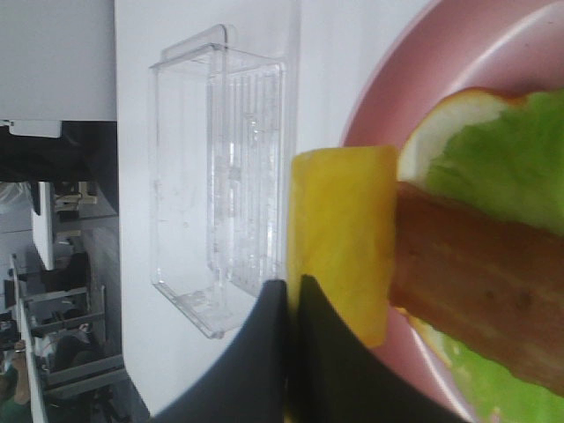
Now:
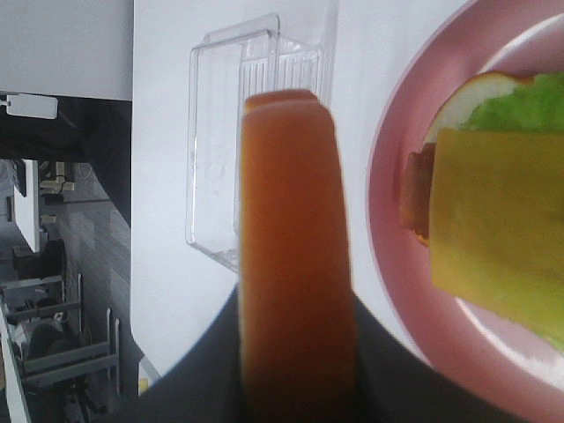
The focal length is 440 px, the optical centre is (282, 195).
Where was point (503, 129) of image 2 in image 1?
[488, 170]
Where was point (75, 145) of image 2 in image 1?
[80, 163]
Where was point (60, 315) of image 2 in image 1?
[85, 325]
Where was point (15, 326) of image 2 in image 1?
[42, 338]
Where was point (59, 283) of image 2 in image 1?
[84, 294]
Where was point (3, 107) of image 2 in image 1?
[6, 127]
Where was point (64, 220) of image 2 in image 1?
[88, 234]
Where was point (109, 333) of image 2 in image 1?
hidden
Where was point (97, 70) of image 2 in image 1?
[80, 89]
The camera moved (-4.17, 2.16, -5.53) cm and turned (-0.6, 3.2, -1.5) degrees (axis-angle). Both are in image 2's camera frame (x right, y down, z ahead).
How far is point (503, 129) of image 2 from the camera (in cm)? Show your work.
In image 1: (488, 170)
Lens distortion: small
Without the rotation = (488, 170) rotated by (0.6, -3.2, 1.5) degrees = (460, 171)
Parallax in x = 460 - 503 = -43 px
Pixels from centre = 460 - 282 = 178 px
Depth = (focal length · move right - pixels from centre · move ahead) / parallax = (440 · (-4.17) - 178 · (-5.53)) / (-43) = (-1834.8 - (-984.34)) / (-43) = -850.46 / (-43) = 19.8 cm
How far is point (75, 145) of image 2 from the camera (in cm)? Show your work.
In image 1: (80, 163)
Lens distortion: small
Without the rotation = (80, 163) rotated by (0.6, -3.2, 1.5) degrees = (50, 152)
Parallax in x = 50 - 75 = -25 px
Pixels from centre = 50 - 282 = -232 px
Depth = (focal length · move right - pixels from centre · move ahead) / parallax = (440 · (-4.17) - (-232) · (-5.53)) / (-25) = (-1834.8 - 1282.96) / (-25) = -3117.76 / (-25) = 124.7 cm
